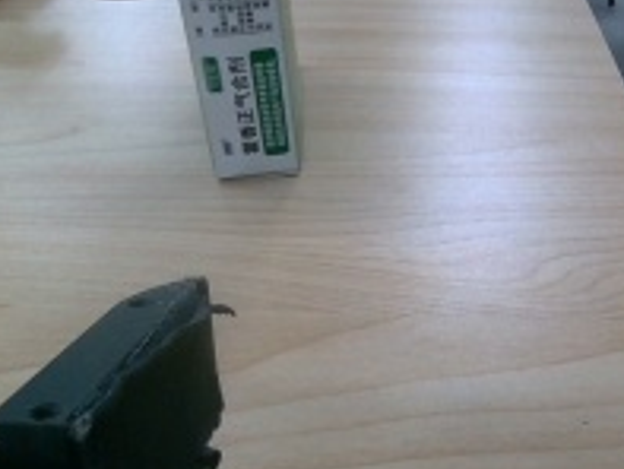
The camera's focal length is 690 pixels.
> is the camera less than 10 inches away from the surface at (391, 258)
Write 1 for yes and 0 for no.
1
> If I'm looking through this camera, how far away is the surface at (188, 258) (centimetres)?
around 20.8 centimetres
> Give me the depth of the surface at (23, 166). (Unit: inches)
around 10.1 inches
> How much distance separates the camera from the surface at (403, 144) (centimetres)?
around 25.1 centimetres
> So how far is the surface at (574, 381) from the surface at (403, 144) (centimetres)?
around 12.0 centimetres
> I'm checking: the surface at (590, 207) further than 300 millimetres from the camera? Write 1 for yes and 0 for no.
0
